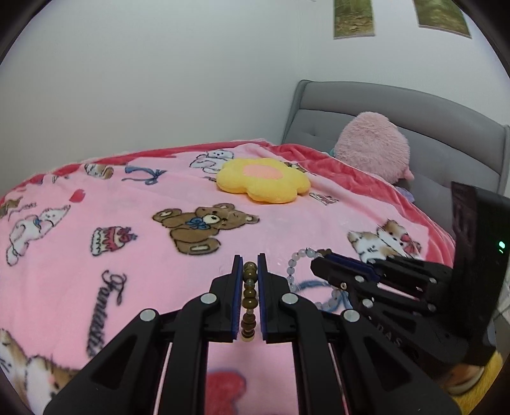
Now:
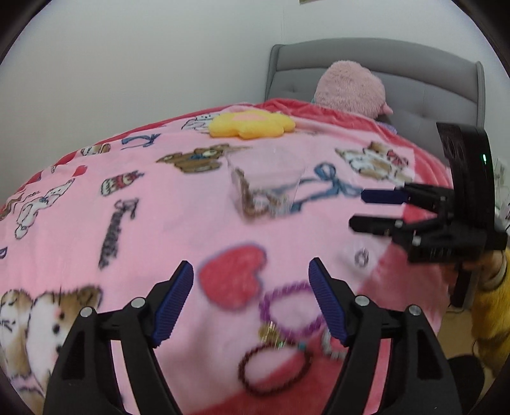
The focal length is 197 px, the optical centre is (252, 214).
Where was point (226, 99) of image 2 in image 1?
[243, 132]
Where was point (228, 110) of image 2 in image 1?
[243, 148]
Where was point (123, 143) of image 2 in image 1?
[126, 171]
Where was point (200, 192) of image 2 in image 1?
[191, 287]
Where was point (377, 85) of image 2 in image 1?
[402, 146]
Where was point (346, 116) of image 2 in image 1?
[365, 177]
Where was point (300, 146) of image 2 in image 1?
[311, 224]
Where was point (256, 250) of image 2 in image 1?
[238, 377]
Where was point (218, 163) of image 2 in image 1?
[217, 242]
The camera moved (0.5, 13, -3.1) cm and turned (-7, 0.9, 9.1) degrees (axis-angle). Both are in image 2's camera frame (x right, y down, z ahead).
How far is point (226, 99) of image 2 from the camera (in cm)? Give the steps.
Same point in image 1: (243, 132)
Lens distortion: too large to triangulate
Estimated depth ~ 126.2 cm
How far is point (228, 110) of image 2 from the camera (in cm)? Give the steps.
Same point in image 1: (243, 148)
Lens distortion: too large to triangulate
Estimated depth ~ 103.8 cm
